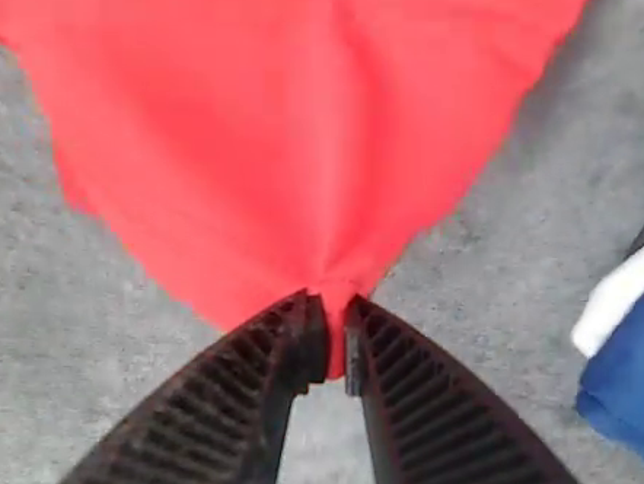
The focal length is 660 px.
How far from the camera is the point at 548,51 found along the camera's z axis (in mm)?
178

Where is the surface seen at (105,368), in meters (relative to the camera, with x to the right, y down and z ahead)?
(-0.080, 0.047, 0.255)

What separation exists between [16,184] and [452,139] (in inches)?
5.67

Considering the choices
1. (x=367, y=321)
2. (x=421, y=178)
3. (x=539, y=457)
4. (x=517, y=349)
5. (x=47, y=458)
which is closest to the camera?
(x=539, y=457)

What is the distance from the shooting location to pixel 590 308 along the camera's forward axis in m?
0.194

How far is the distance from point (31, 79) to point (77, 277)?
7.3 centimetres

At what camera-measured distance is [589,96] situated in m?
0.192

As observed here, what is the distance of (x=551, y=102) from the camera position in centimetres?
19.4

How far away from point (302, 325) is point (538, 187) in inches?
4.45

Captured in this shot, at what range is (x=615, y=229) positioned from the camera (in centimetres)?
21.0

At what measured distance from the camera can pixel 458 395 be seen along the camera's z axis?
4.02 inches

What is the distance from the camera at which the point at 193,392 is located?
0.341 feet

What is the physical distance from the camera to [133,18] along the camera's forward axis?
0.183 metres

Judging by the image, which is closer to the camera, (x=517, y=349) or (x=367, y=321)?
(x=367, y=321)

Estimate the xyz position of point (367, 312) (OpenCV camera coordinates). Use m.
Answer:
(0.009, 0.014, 0.133)

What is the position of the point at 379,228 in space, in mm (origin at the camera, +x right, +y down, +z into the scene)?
(15, -3, 167)

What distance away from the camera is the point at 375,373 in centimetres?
11.2

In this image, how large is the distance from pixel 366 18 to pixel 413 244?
0.077m

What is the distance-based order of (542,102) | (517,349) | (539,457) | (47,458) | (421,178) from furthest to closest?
(47,458)
(517,349)
(542,102)
(421,178)
(539,457)

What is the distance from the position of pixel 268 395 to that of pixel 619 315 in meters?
0.121

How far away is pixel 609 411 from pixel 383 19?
0.387ft

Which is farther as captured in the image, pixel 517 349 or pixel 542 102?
pixel 517 349

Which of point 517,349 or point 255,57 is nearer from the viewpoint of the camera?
point 255,57
